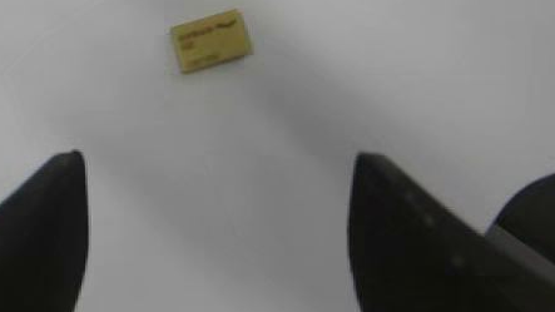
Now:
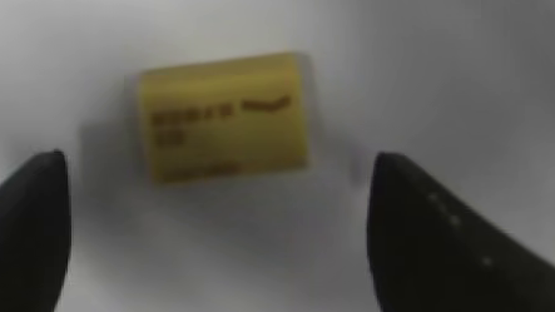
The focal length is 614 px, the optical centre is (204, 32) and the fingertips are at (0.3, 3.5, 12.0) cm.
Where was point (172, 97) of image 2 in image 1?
[186, 28]
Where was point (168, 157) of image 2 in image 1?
[188, 55]
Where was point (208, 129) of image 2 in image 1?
[203, 38]
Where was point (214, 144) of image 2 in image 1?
[207, 45]
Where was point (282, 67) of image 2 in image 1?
[229, 12]
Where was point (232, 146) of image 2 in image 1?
[215, 44]
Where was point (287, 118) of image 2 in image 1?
[236, 30]
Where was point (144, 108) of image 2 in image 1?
[174, 34]
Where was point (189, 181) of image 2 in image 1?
[199, 70]
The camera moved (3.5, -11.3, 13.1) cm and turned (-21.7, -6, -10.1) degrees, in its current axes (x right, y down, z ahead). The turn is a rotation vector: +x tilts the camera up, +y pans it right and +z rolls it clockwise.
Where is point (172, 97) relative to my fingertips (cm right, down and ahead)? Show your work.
In image 1: (186, 28)
Lens distortion: small
Corrected for the turn = (186, 28) rotated by (21.7, 6, 10.1) degrees = (275, -214)
Parallax in y = -214 − 97 = -311 px
Pixels from centre = -214 − 32 = -246 px
Depth = (focal length × move down − pixels from centre × move ahead) / parallax = (614 × (-11.3) − (-246) × 13.1) / (-311) = (-6938.2 − (-3222.6)) / (-311) = -3715.6 / (-311) = 11.9 cm
Right of the camera = (x − centre x) × depth / focal length = (172 − 204) × 11.9 / 614 = -0.6 cm
Down from the camera = (y − centre y) × depth / focal length = (97 − 32) × 11.9 / 614 = 1.3 cm
Offset = (right, down, depth) − fingertips = (-0.6, 1.3, 11.9) − (0.3, 3.5, 12.0) = (-0.9, -2.2, -0.1) cm
Would closing now pinch that exact spot? no
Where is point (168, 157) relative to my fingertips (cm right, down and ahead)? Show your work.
In image 1: (188, 55)
Lens distortion: small
Corrected for the turn = (188, 55) rotated by (21.7, 6, 10.1) degrees = (271, -183)
Parallax in y = -183 − 157 = -340 px
Pixels from centre = -183 − 32 = -215 px
Depth = (focal length × move down − pixels from centre × move ahead) / parallax = (614 × (-11.3) − (-215) × 13.1) / (-340) = (-6938.2 − (-2816.5)) / (-340) = -4121.7 / (-340) = 12.1 cm
Right of the camera = (x − centre x) × depth / focal length = (168 − 204) × 12.1 / 614 = -0.7 cm
Down from the camera = (y − centre y) × depth / focal length = (157 − 32) × 12.1 / 614 = 2.5 cm
Offset = (right, down, depth) − fingertips = (-0.7, 2.5, 12.1) − (0.3, 3.5, 12.0) = (-1.0, -1.0, 0.1) cm
Would closing now pinch that exact spot? yes
